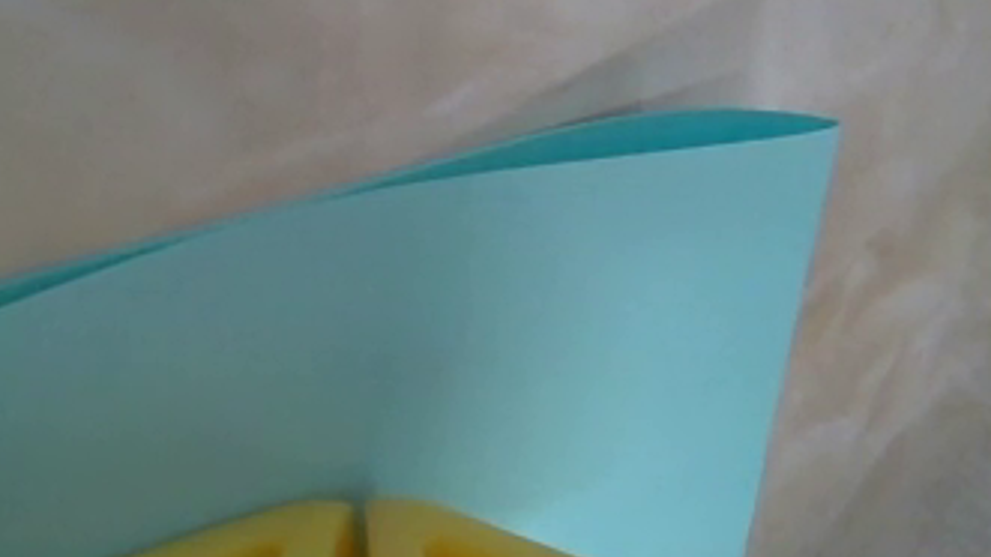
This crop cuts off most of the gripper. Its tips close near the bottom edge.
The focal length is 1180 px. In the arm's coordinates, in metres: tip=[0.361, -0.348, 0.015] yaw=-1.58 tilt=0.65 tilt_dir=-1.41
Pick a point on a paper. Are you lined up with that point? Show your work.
Paper: at (528, 333)
Where the gripper would land, going straight down: (349, 550)
Offset right in the picture ≈ 0.018 m
Offset up in the picture ≈ 0.014 m
Picture right, in the arm's axes = (cos(yaw), sin(yaw)) = (cos(-1.58), sin(-1.58)) = (-0.009, -1.000)
Picture up, in the arm's axes = (-sin(yaw), cos(yaw)) = (1.000, -0.009)
Move = offset right · picture right + offset up · picture up = 0.018 · (-0.009, -1.000) + 0.014 · (1.000, -0.009) = (0.014, -0.018) m
Goal = tip + move = (0.361, -0.348) + (0.014, -0.018) = (0.375, -0.366) m
Length of the move = √(0.014² + (-0.018)²) = 0.023 m
Lined up (within 0.02 m)? 0.023 ≥ 0.02, so no
